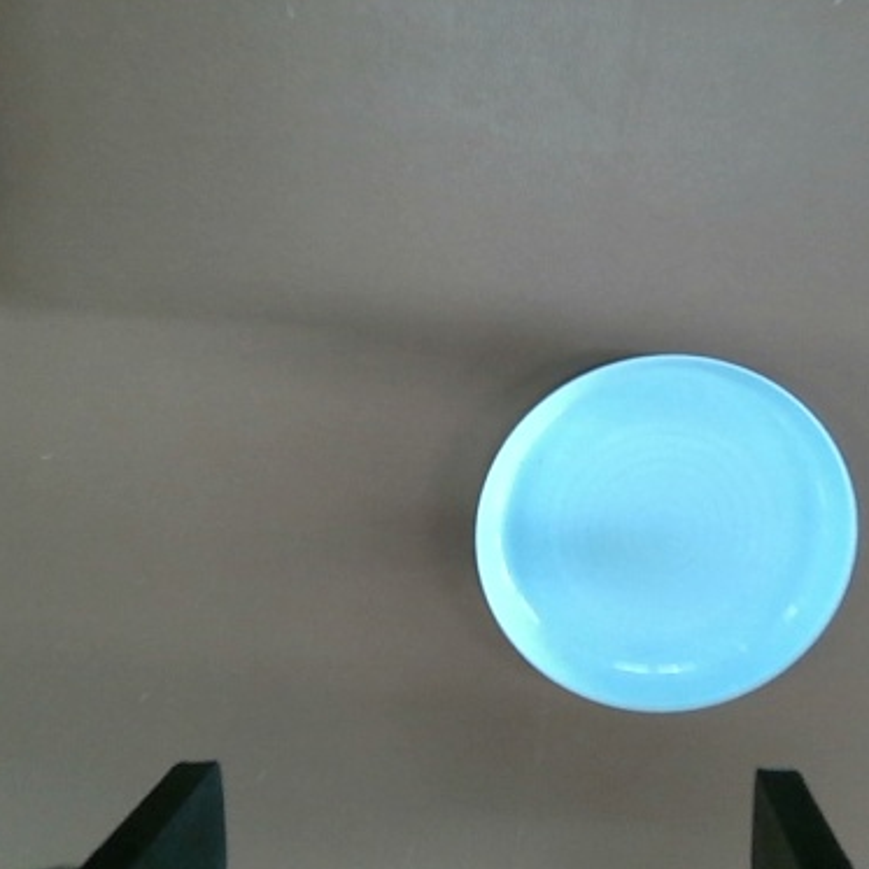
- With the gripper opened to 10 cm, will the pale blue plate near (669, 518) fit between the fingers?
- No.
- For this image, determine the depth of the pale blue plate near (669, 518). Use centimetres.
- 45.1 cm.
